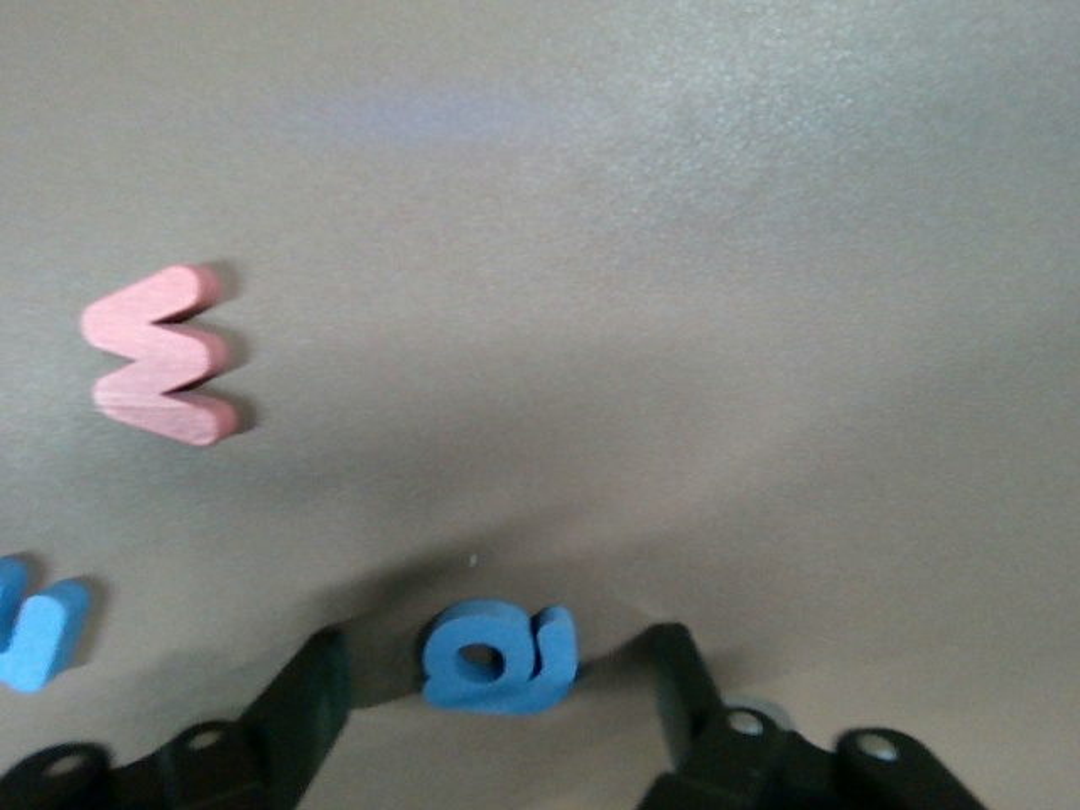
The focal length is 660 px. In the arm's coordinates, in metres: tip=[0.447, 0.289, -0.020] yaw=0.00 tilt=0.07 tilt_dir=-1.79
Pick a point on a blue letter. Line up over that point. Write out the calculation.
Blue letter: at (500, 657)
Going straight down, the gripper lands at: (500, 645)
Error right in the image ≈ 0.001 m
Error up in the image ≈ 0.008 m
Image right, in the arm's axes = (cos(yaw), sin(yaw)) = (cos(0.00), sin(0.00)) = (1.000, 0.000)
Image up, in the arm's axes = (-sin(yaw), cos(yaw)) = (0.000, 1.000)
Move = error right * image right + error up * image up = 0.001 * (1.000, 0.000) + 0.008 * (0.000, 1.000) = (0.001, 0.008) m
Goal = tip + move = (0.447, 0.289) + (0.001, 0.008) = (0.448, 0.297) m
Distance to move = sqrt(0.001^2 + 0.008^2) = 0.008 m
Lined up before moving (within 0.02 m)? 0.008 < 0.02, so yes
